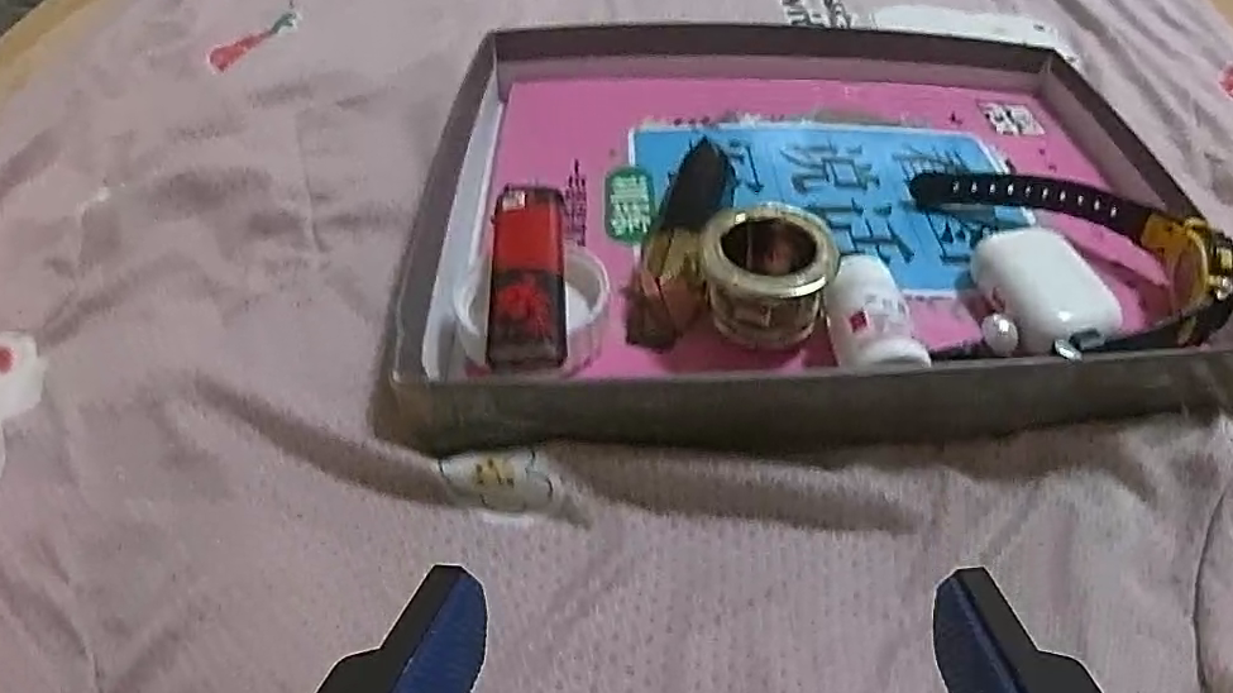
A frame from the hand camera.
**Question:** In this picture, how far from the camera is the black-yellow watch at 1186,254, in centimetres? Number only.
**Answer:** 25.9

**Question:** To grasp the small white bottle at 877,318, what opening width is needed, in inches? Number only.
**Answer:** 1.0

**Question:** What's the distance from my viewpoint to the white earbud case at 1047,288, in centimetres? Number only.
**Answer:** 24.8

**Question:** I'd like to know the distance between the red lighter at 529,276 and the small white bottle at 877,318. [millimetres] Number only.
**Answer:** 103

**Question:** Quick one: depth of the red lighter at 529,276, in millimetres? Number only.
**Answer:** 225

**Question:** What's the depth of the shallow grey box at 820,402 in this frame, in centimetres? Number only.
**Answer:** 21.4

